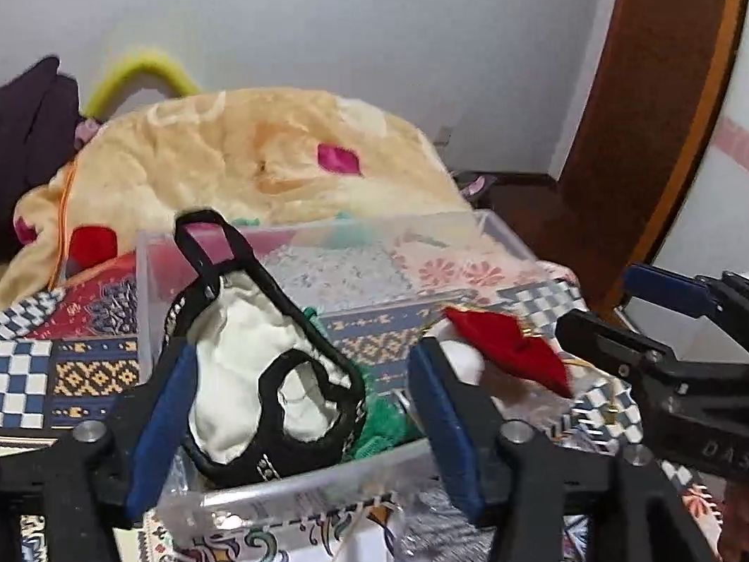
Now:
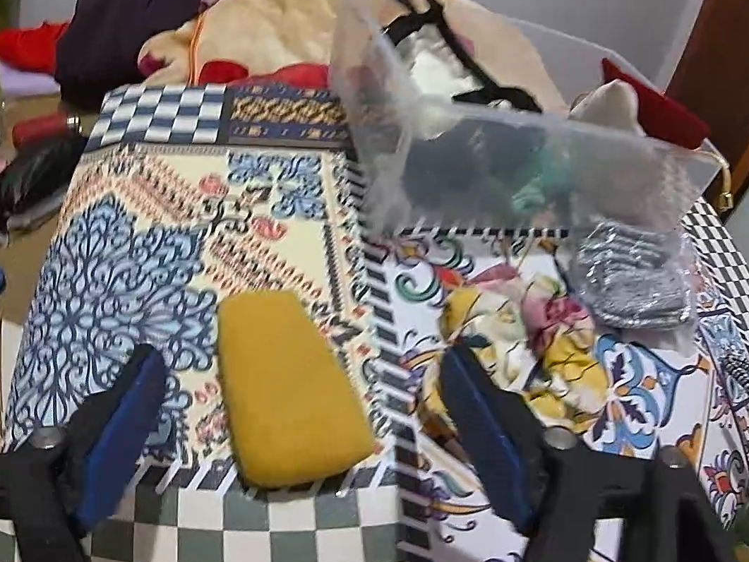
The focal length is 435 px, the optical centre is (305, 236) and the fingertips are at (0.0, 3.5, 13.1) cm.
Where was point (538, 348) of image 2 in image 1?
out of view
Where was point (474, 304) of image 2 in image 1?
out of view
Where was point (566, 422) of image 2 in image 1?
out of view
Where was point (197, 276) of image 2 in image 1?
out of view
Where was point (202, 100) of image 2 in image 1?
[29, 367]
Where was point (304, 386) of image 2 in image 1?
out of view
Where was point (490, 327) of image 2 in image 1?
out of view
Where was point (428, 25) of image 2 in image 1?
[236, 272]
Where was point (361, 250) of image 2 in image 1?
[173, 560]
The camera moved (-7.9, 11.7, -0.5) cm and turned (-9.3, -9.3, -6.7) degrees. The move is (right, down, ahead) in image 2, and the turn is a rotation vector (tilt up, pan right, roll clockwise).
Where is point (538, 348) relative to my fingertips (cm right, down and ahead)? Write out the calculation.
Same point in image 1: out of view, so can't triangulate
Estimated depth ≈ 16.3 cm
Right of the camera ≈ 10.0 cm
Down from the camera ≈ 4.8 cm
Offset = (right, down, depth) − fingertips = (10.0, 4.8, 16.3) − (0.0, 3.5, 13.1) = (10.0, 1.3, 3.2) cm
Between the fingers? no
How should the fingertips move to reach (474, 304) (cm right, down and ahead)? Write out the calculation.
Same point in image 1: out of view, so can't triangulate
Estimated depth ≈ 16.4 cm
Right of the camera ≈ 6.8 cm
Down from the camera ≈ 2.7 cm
Offset = (right, down, depth) − fingertips = (6.8, 2.7, 16.4) − (0.0, 3.5, 13.1) = (6.8, -0.8, 3.3) cm
Between the fingers? no
